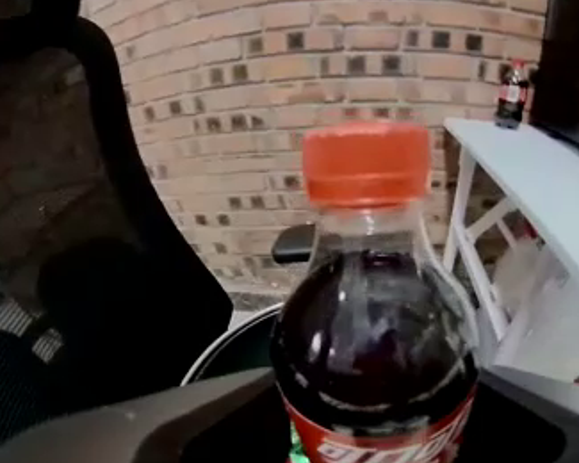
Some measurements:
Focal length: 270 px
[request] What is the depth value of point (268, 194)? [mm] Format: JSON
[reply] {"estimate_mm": 781}
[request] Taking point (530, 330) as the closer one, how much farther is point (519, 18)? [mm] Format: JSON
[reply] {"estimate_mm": 96}
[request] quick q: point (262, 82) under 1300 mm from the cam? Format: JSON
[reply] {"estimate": true}
